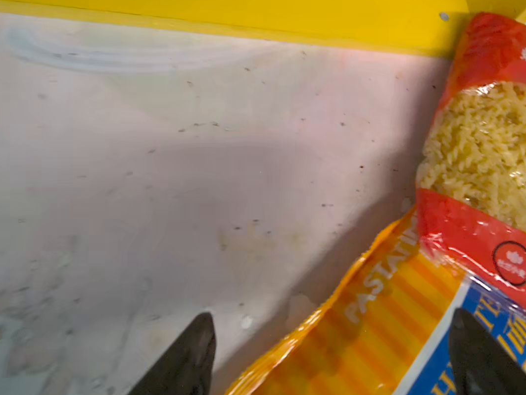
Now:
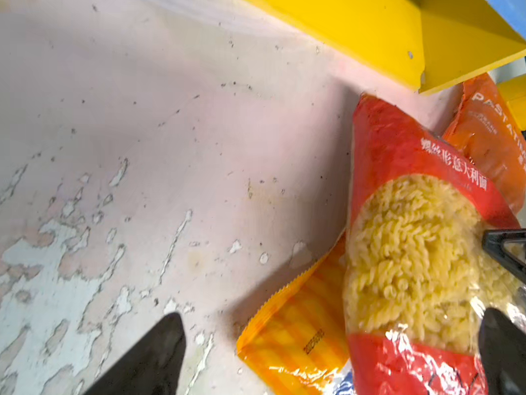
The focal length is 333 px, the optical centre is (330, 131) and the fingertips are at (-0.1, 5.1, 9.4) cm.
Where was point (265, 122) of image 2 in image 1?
[238, 157]
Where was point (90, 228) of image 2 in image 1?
[38, 316]
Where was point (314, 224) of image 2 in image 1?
[317, 265]
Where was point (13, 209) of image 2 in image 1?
out of view
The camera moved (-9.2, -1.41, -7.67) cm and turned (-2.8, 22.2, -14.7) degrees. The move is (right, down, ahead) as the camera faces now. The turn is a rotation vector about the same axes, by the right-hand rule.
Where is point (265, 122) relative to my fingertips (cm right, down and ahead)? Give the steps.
Same point in image 1: (238, 157)
Lens distortion: small
Corrected for the turn = (238, 157) rotated by (2.8, -22.2, 14.7) degrees = (72, 96)
Parallax in x = 72 - 265 = -193 px
Pixels from centre = 72 - 330 = -258 px
Depth = (focal length * move right - pixels from centre * move ahead) / parallax = (333 * (-9.2) - (-258) * (-7.67)) / (-193) = (-3063.6 - 1978.86) / (-193) = -5042.46 / (-193) = 26.1 cm
Right of the camera = (x - centre x) * depth / focal length = (265 - 330) * 26.1 / 333 = -5.1 cm
Down from the camera = (y - centre y) * depth / focal length = (122 - 131) * 26.1 / 333 = -0.7 cm
From the fingertips = (right, down, depth) - fingertips = (-5.1, -0.7, 26.1) - (-0.1, 5.1, 9.4) = (-5.0, -5.8, 16.7) cm
Is that point where the fingertips would close? no
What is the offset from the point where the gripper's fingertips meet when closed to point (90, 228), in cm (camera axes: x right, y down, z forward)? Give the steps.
Same point in image 1: (38, 316)
Lens distortion: small
Corrected for the turn = (38, 316) rotated by (2.8, -22.2, 14.7) degrees = (-399, 262)
Parallax in x = -399 - 90 = -489 px
Pixels from centre = -399 - 330 = -729 px
Depth = (focal length * move right - pixels from centre * move ahead) / parallax = (333 * (-9.2) - (-729) * (-7.67)) / (-489) = (-3063.6 - 5591.43) / (-489) = -8655.03 / (-489) = 17.7 cm
Right of the camera ~ -12.7 cm
Down from the camera ~ 4.7 cm
From the fingertips = (right, down, depth) - fingertips = (-12.7, 4.7, 17.7) - (-0.1, 5.1, 9.4) = (-12.6, -0.4, 8.3) cm
Is that point where the fingertips would close? no
